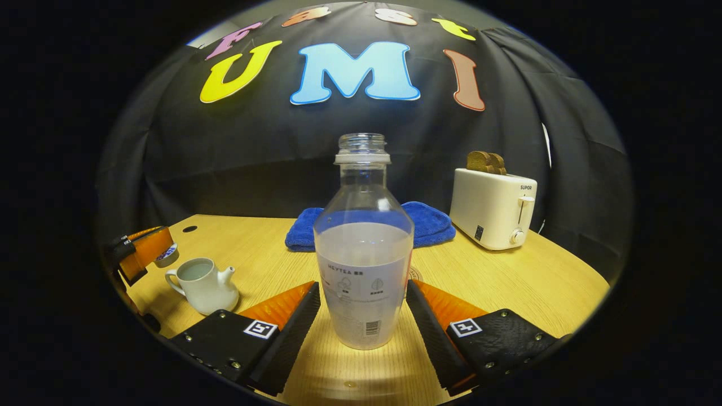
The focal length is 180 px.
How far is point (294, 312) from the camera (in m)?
0.09
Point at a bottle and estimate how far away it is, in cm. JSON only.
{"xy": [364, 248], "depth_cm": 8.4}
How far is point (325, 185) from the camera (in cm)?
45.5
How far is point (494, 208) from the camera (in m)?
0.26
